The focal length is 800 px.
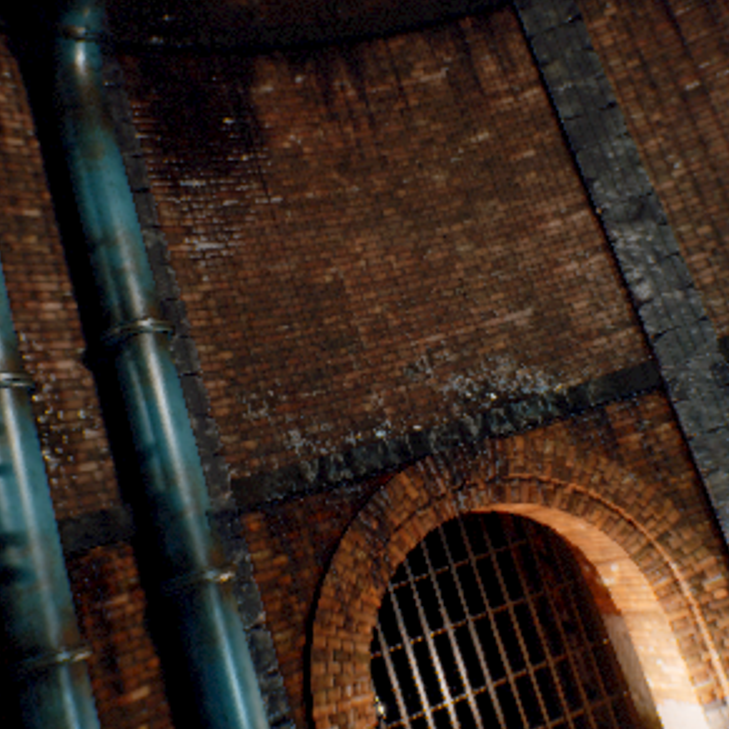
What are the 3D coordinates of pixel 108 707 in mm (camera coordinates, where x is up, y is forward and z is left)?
(-2610, 6295, 1938)

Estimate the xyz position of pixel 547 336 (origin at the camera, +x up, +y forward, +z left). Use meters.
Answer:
(0.32, 8.91, -2.07)

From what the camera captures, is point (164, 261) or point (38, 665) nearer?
point (38, 665)

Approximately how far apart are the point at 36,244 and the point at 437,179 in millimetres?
4424

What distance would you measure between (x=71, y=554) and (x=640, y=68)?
315 inches

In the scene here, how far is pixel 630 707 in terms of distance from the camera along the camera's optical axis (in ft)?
35.4

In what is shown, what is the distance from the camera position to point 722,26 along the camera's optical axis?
9.00 m

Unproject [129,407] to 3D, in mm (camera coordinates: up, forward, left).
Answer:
(-344, 6823, 1962)

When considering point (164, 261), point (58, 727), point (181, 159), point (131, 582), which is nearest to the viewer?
point (58, 727)

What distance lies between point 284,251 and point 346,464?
237 centimetres

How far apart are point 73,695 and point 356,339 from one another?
4.33 meters

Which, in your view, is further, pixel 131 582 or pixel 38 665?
pixel 131 582

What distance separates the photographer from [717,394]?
27.7 feet

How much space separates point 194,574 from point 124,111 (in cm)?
462

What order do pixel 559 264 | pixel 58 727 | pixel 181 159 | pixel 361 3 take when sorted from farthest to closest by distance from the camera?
pixel 361 3 > pixel 559 264 > pixel 181 159 > pixel 58 727

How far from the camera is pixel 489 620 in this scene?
1077cm

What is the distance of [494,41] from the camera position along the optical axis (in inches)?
380

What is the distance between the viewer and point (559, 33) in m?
9.34

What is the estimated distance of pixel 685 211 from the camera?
8.95 meters

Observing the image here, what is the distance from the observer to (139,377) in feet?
22.3

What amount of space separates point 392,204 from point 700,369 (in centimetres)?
384

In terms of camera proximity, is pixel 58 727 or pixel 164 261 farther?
pixel 164 261

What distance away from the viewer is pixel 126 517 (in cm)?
680
